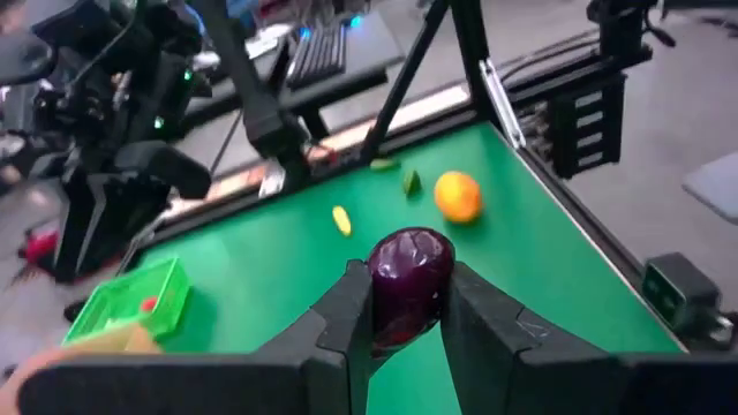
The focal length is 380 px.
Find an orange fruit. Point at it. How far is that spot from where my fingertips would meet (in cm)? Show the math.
Where the fingertips would meet: at (406, 276), depth ≈ 11.0 cm
Orange fruit: at (457, 194), depth ≈ 46.2 cm
Forward = object depth - fingertip depth = 46.2 - 11.0 = 35.2 cm
Right of the fingertips ≈ 9.5 cm
Down from the fingertips ≈ -4.0 cm
Distance = √(forward² + right² + down²) = √(35.2² + 9.5² + (-4.0)²) = 36.7 cm
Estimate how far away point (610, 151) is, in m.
0.70
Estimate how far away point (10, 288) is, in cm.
286.1
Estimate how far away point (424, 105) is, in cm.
75.2
